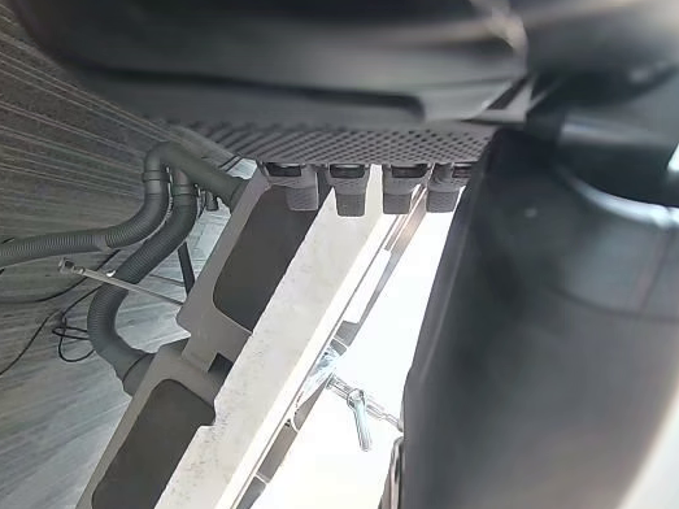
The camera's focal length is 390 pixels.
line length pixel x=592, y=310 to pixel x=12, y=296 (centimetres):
131.1
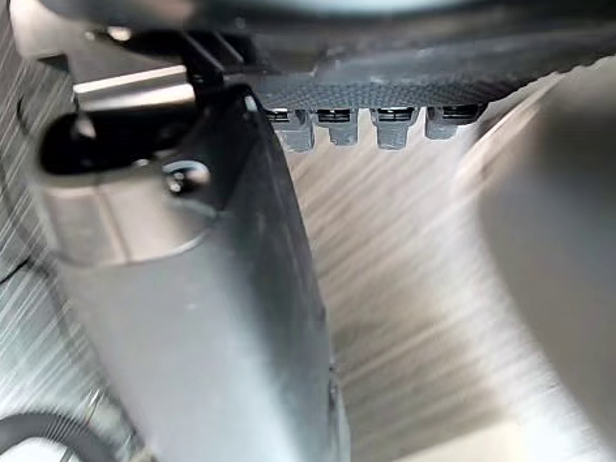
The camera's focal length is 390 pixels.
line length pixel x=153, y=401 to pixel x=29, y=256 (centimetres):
112.8
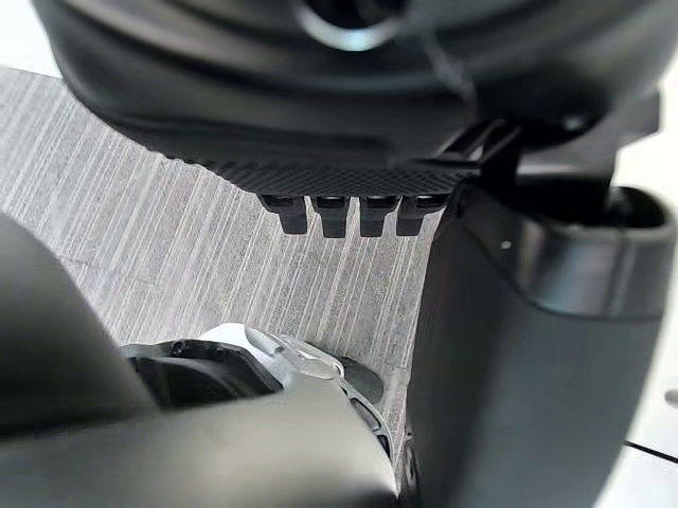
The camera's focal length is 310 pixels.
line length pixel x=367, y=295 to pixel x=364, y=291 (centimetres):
1.0
